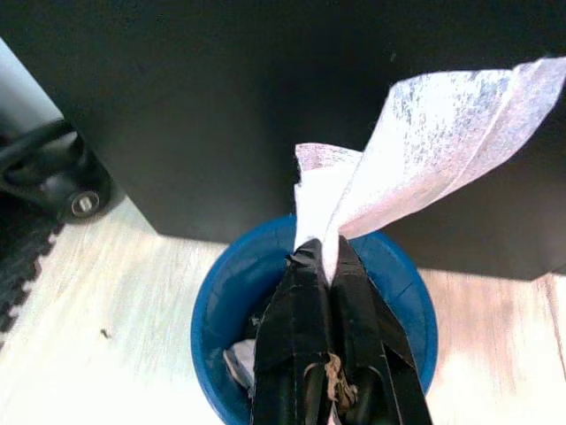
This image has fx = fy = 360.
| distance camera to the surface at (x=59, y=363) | 0.624 m |
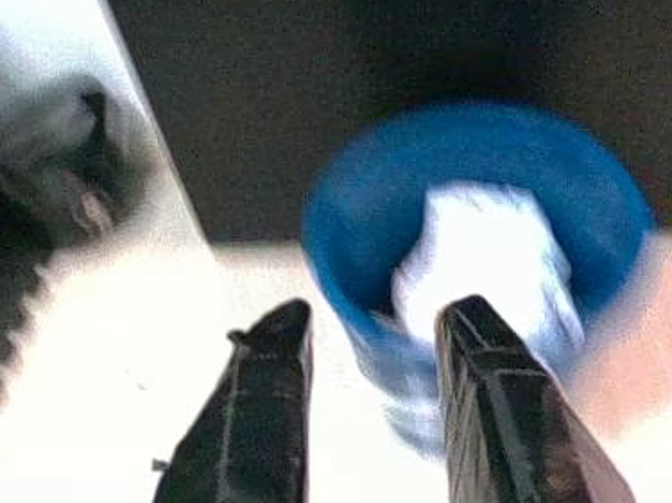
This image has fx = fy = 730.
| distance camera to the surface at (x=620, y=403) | 0.773 m |
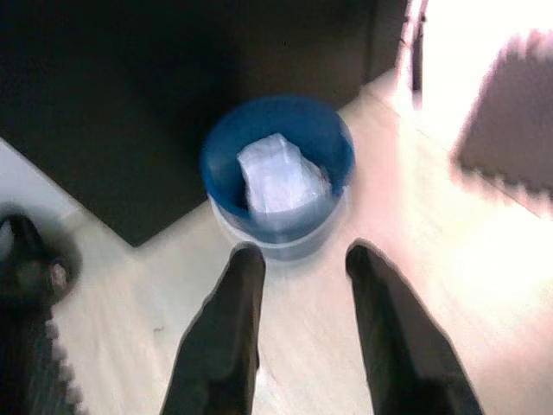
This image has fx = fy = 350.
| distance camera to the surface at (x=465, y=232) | 0.795 m |
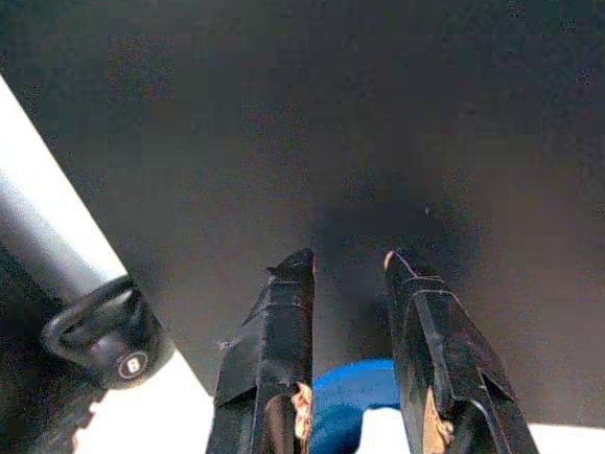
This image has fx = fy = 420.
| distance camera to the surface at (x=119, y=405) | 0.833 m |
